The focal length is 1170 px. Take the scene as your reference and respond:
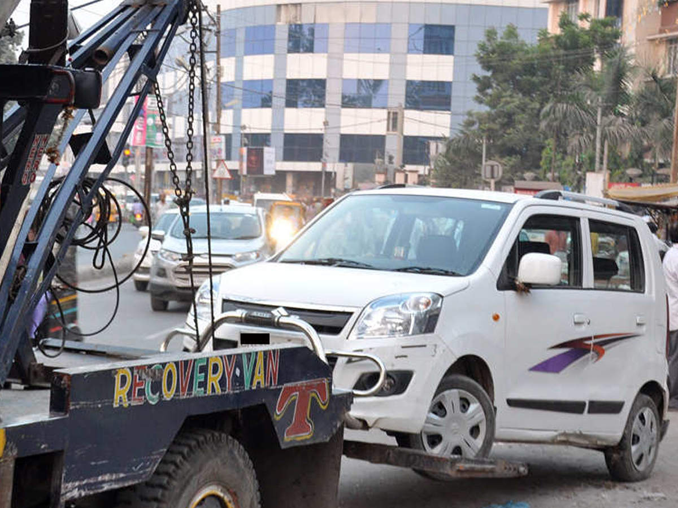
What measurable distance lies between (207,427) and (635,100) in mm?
46792

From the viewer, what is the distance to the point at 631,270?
8.93 meters

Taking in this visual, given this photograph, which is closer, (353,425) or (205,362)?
(205,362)

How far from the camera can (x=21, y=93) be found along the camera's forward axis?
13.5 ft

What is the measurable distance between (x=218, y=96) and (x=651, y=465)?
143 ft

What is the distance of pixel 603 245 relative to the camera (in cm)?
878

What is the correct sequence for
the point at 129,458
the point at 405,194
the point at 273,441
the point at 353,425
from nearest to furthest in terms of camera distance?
the point at 129,458 → the point at 273,441 → the point at 353,425 → the point at 405,194

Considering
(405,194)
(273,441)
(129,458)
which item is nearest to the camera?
(129,458)

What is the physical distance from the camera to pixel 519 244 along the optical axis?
7707mm

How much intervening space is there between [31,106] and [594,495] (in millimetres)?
5278

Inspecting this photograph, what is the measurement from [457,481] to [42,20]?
16.8 ft

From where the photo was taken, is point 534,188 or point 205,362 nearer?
point 205,362

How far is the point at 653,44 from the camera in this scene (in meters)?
60.3

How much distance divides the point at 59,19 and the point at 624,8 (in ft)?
221

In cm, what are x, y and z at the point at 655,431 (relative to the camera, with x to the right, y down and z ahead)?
(241, 135, 892)

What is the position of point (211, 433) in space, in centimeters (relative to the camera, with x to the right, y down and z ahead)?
(-51, 72, 471)

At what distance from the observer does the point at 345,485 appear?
787cm

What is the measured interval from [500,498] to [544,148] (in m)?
57.9

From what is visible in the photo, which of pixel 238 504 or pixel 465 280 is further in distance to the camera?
pixel 465 280

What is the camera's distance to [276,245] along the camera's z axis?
2111cm

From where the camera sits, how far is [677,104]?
3281 centimetres

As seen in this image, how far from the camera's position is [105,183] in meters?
5.98

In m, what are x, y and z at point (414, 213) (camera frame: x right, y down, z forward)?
(0.51, -0.27, 7.91)
